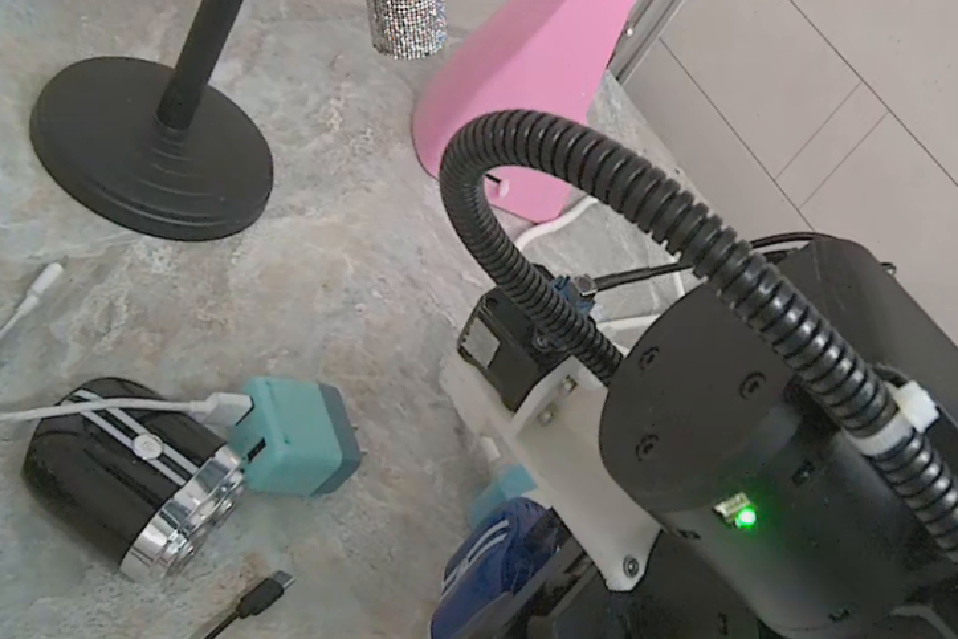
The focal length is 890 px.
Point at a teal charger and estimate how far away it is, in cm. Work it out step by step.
Location: (292, 444)
Edge pixels: (228, 430), (358, 443)
Apparent size = √((358 − 228)² + (443 − 430)²) = 131 px
True size ≈ 5.3 cm
Distance = focal length × true size ÷ apparent size = 890 × 5.3 ÷ 131 = 36.0 cm
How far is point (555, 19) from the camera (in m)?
0.577
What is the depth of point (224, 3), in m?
0.420
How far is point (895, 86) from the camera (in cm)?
85.7
